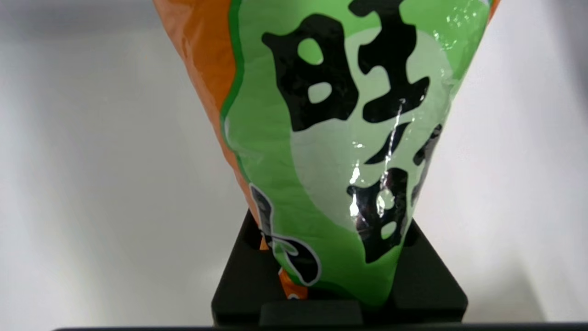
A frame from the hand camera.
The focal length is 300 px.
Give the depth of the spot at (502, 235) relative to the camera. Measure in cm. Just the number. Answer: 27.1
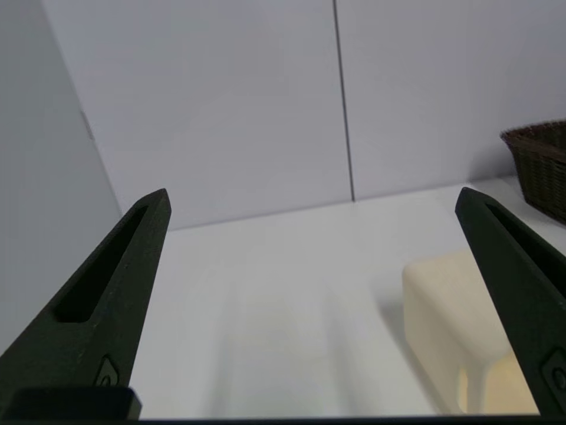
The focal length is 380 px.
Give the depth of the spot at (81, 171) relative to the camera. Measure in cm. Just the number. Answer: 55.1
